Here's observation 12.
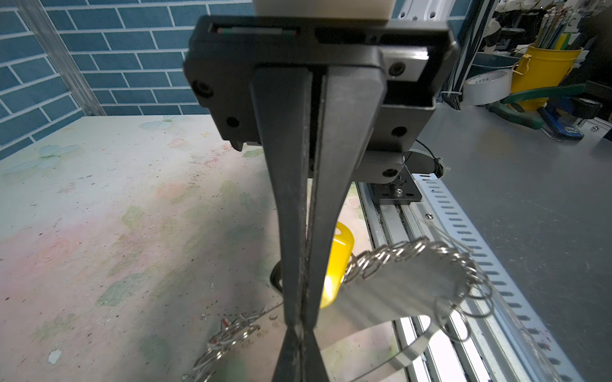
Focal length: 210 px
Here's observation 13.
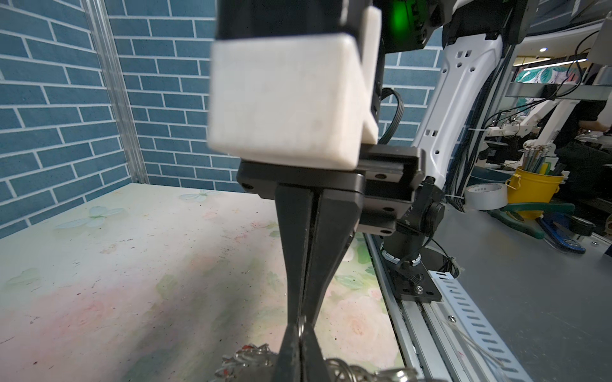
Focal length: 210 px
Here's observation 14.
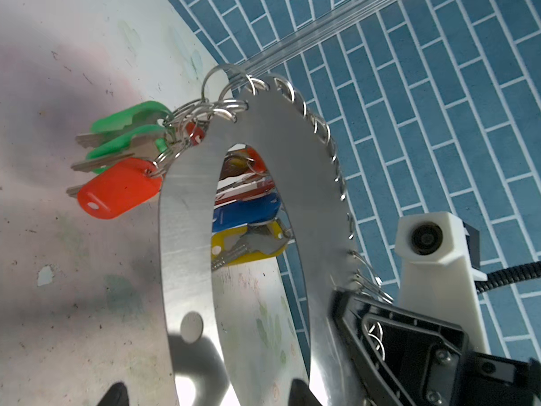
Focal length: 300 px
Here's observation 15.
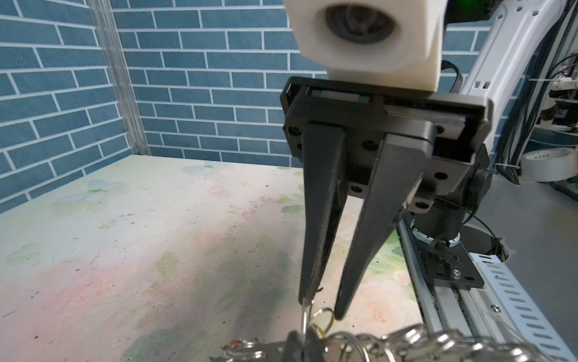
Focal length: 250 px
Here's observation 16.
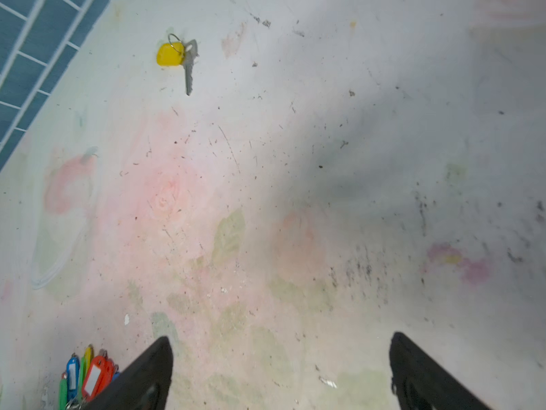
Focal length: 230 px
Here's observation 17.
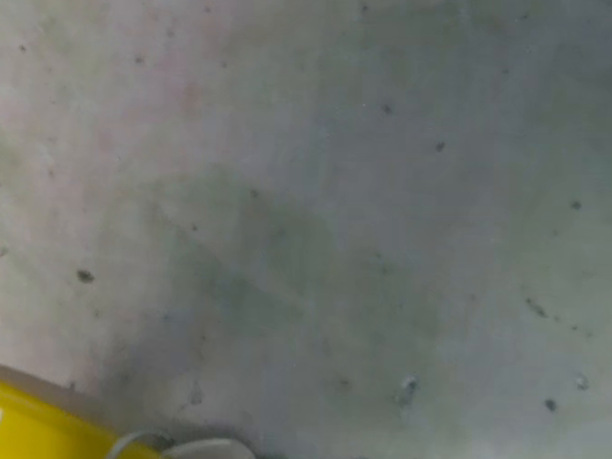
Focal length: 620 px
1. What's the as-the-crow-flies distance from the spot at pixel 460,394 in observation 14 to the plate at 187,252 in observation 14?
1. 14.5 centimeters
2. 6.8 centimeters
1. 14.5 centimeters
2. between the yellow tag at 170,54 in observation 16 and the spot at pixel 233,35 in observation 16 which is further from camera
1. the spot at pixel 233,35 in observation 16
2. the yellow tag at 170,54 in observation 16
2. the yellow tag at 170,54 in observation 16
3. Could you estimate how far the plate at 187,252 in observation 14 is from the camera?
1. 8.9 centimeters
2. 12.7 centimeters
1. 8.9 centimeters
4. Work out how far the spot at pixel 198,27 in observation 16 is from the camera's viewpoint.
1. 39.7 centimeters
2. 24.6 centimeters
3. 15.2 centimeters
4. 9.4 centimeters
2. 24.6 centimeters
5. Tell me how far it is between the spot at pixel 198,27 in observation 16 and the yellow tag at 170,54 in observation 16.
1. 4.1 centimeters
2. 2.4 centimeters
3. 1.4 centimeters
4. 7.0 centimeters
1. 4.1 centimeters
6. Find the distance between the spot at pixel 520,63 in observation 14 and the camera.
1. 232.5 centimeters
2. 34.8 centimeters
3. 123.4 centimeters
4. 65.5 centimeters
4. 65.5 centimeters
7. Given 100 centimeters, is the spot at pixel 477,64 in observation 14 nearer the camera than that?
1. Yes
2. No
1. Yes
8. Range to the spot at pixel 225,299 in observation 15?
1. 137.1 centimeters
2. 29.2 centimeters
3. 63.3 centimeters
2. 29.2 centimeters
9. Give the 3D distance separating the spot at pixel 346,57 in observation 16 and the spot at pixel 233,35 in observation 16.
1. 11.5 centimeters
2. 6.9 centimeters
1. 11.5 centimeters
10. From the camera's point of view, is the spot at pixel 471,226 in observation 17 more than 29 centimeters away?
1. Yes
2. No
2. No
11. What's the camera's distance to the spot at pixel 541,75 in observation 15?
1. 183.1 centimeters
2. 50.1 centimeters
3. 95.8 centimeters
2. 50.1 centimeters
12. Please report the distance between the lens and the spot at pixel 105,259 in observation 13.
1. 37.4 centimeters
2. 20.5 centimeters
1. 37.4 centimeters
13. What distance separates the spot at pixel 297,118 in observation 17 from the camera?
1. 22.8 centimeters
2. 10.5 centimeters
2. 10.5 centimeters
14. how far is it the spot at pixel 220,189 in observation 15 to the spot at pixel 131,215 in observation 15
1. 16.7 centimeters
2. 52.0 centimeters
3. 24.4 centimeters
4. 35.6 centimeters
1. 16.7 centimeters
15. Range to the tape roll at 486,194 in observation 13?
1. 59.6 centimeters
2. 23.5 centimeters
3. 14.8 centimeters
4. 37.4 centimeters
1. 59.6 centimeters
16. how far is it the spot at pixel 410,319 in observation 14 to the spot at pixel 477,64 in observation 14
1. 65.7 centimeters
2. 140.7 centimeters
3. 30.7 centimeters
1. 65.7 centimeters
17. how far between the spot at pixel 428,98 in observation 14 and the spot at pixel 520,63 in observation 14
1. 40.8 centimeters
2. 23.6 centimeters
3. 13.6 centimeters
3. 13.6 centimeters
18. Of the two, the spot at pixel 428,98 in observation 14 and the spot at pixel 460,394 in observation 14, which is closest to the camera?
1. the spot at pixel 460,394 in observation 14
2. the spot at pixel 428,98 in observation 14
1. the spot at pixel 460,394 in observation 14
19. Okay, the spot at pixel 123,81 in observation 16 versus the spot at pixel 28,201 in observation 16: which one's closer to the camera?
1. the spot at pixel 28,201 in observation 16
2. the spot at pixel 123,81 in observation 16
2. the spot at pixel 123,81 in observation 16
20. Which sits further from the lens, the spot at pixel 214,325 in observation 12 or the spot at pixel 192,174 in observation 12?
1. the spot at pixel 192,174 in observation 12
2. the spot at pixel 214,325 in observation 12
1. the spot at pixel 192,174 in observation 12
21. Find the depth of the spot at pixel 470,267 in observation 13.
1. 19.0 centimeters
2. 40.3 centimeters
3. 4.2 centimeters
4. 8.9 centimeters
2. 40.3 centimeters
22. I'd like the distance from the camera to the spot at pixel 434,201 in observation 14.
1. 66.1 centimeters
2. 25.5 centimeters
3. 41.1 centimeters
1. 66.1 centimeters
